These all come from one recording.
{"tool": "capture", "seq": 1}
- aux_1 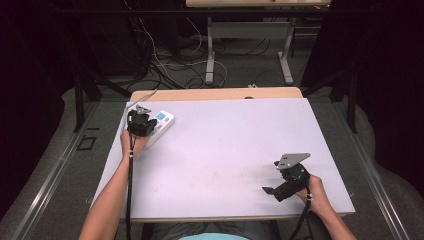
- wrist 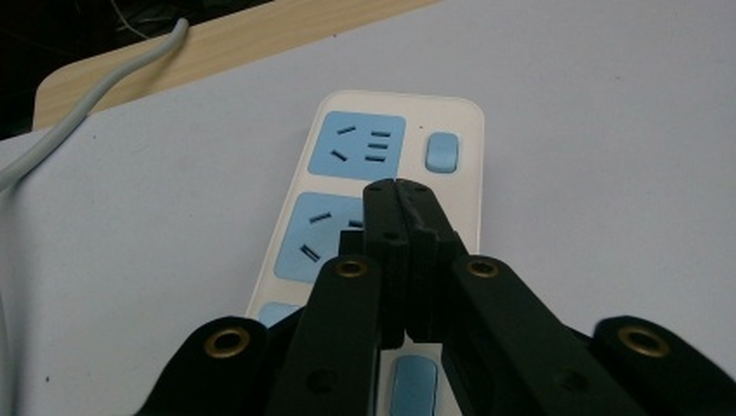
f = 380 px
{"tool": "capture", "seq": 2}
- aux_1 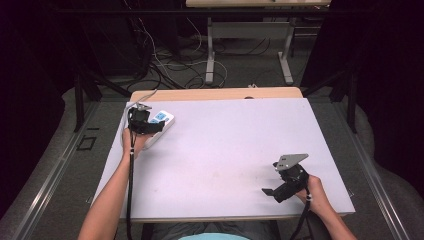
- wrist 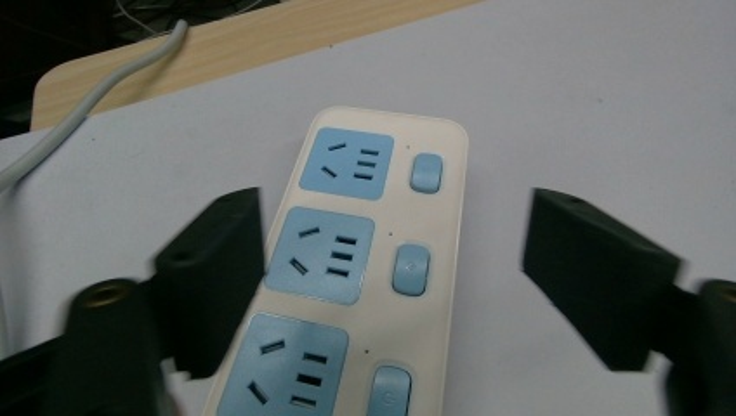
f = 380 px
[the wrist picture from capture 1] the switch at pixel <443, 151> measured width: 0.012 m.
